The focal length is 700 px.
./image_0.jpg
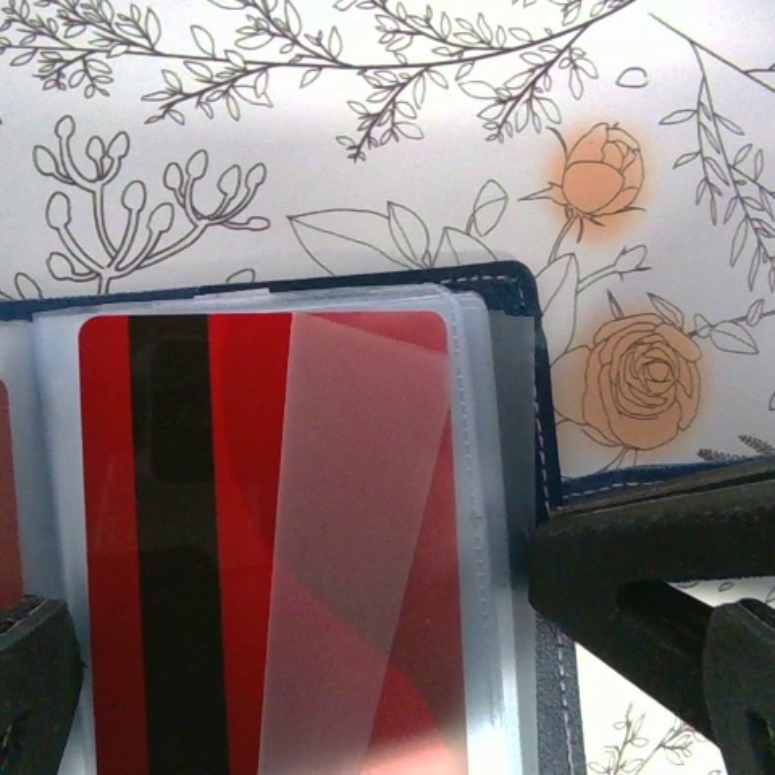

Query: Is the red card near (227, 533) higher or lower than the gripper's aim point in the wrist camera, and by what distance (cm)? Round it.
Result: 1 up
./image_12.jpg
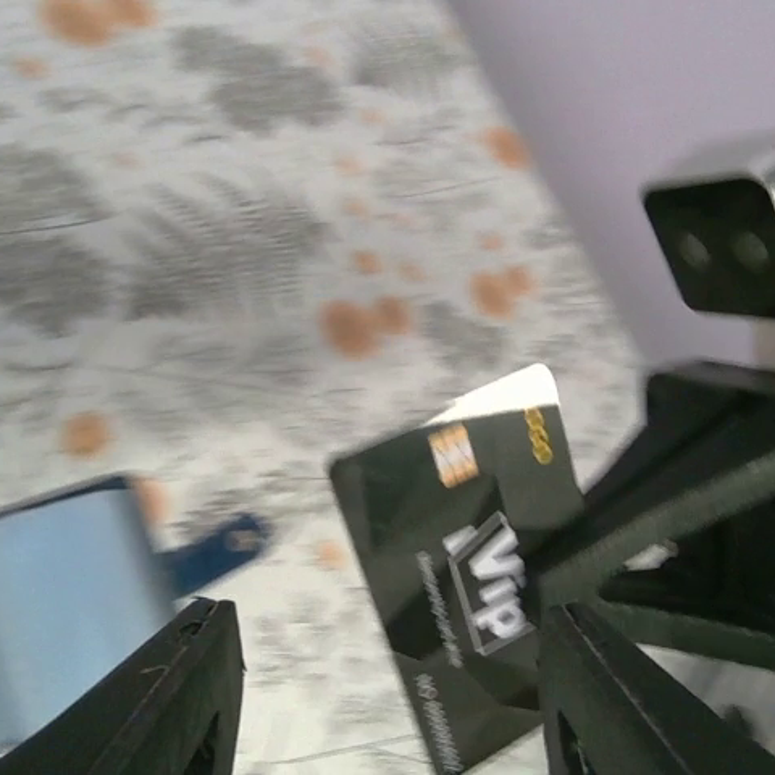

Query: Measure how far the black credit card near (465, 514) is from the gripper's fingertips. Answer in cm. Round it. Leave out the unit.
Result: 6
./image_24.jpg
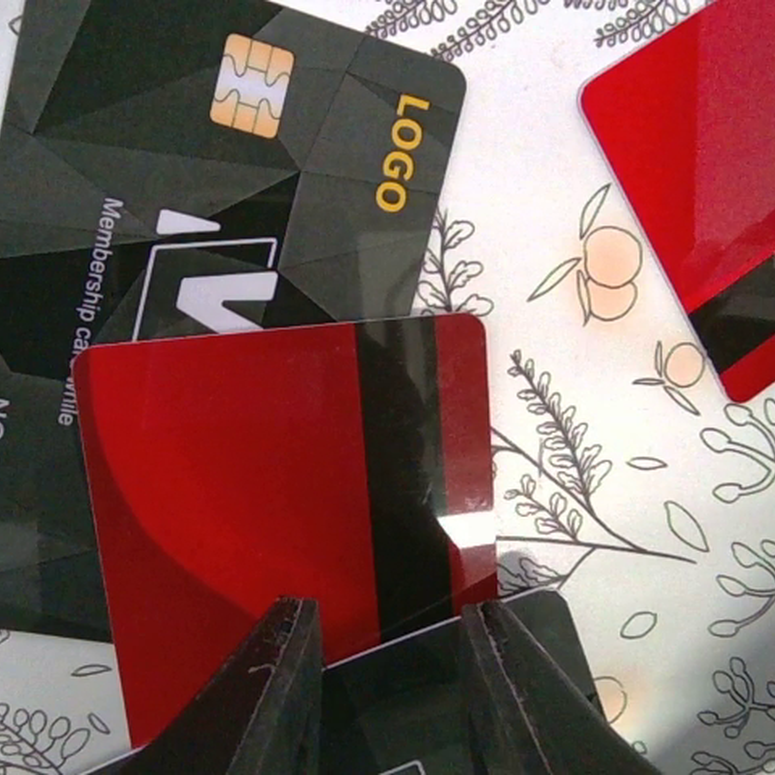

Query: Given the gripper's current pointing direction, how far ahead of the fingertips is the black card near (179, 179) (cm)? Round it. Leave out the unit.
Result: 2
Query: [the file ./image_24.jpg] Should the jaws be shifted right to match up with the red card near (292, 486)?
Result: no
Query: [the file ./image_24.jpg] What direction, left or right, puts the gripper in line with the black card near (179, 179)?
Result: left
